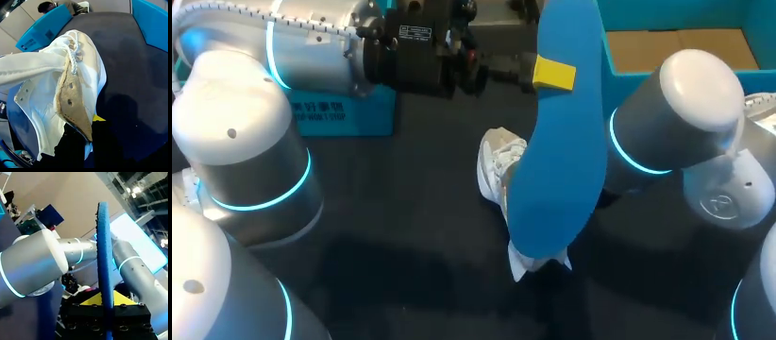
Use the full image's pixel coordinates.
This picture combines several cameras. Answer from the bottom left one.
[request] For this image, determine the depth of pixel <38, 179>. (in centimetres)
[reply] 207.5
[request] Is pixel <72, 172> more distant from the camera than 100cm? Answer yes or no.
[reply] yes
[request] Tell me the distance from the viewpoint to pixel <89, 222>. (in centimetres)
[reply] 220.4
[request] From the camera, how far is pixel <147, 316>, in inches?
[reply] 2.9
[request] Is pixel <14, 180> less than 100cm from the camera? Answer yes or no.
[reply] no
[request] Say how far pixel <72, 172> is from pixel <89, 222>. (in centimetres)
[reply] 107.6
